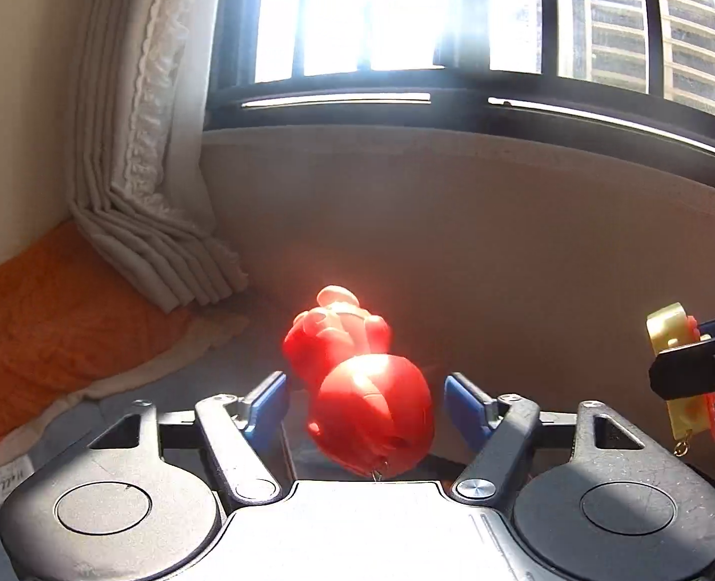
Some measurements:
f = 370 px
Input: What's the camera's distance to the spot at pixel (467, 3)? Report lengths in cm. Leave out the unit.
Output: 34
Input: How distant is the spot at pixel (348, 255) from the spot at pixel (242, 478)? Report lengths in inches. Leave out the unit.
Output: 18
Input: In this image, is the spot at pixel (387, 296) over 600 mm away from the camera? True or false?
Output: false
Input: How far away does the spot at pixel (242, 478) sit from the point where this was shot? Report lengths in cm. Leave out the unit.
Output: 6
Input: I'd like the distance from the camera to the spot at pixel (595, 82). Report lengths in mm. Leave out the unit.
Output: 274
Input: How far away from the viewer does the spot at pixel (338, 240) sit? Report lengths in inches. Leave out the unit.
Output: 20
